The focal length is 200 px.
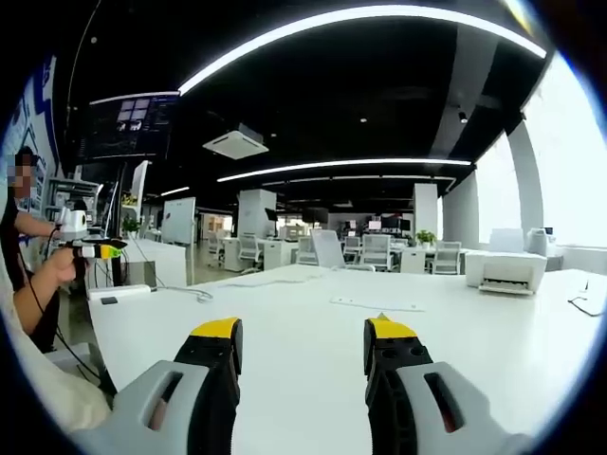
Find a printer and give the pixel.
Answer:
[503, 268]

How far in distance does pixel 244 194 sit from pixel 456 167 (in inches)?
216.35

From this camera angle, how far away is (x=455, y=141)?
264.6 centimetres

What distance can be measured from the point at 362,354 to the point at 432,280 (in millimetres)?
762

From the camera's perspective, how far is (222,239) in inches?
171.33

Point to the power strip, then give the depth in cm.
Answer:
[377, 304], 54.2 cm

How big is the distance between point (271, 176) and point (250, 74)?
127.43 inches

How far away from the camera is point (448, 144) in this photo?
9.246ft

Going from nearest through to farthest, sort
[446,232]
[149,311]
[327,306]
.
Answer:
[149,311] < [327,306] < [446,232]

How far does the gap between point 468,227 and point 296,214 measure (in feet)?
14.410

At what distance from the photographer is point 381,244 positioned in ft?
9.772

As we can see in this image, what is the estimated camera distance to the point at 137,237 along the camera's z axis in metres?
2.347

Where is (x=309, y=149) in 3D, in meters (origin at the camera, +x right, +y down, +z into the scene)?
(0.141, -1.702, 3.948)

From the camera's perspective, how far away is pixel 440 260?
8.298ft

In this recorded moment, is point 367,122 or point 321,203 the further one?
point 321,203

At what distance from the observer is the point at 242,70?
173.0 centimetres

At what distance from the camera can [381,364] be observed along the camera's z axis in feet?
0.198

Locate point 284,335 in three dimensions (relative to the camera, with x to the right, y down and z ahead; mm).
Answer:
(-38, 209, 359)

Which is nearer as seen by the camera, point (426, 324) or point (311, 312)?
point (426, 324)
